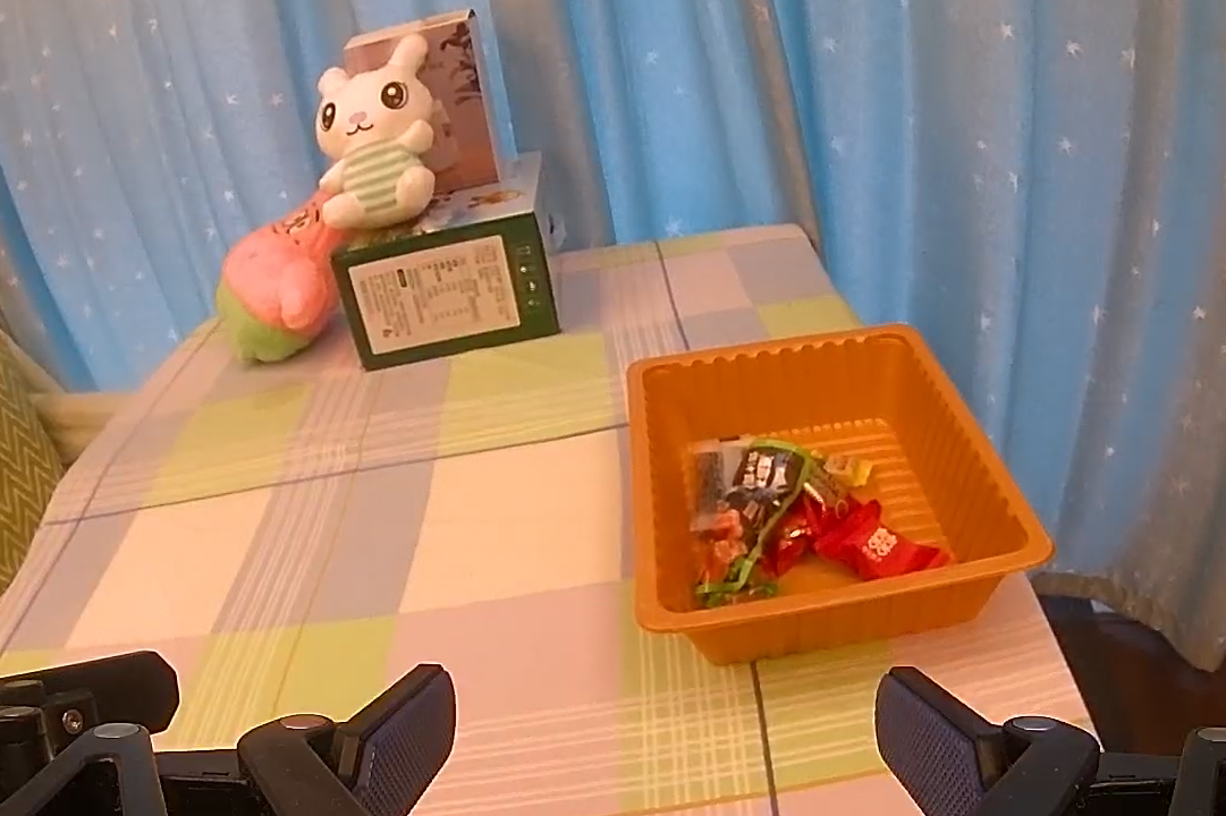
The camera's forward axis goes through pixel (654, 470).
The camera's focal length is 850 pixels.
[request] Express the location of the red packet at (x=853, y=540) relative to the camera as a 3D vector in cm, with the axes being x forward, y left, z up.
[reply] (48.3, -10.8, -3.6)
